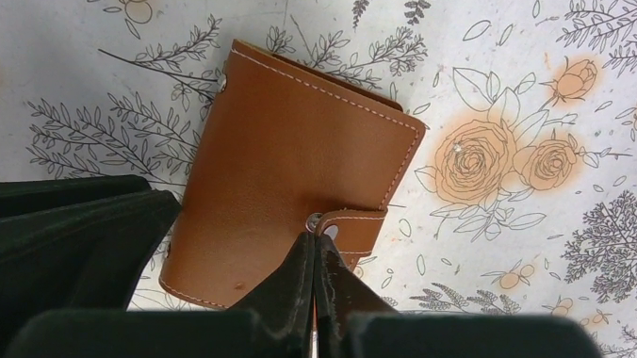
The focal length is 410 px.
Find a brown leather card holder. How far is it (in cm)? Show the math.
Location: (309, 142)
Edges: (194, 163), (377, 233)
Span in pixels = sqrt((377 - 194)^2 + (233 - 163)^2) = 196 px
True span ≈ 7.8 cm
Distance = focal length * true span / span in pixels = 410 * 7.8 / 196 = 16.3 cm
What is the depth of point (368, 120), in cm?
14.9
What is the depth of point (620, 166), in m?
0.202
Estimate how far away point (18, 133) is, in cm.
14.9
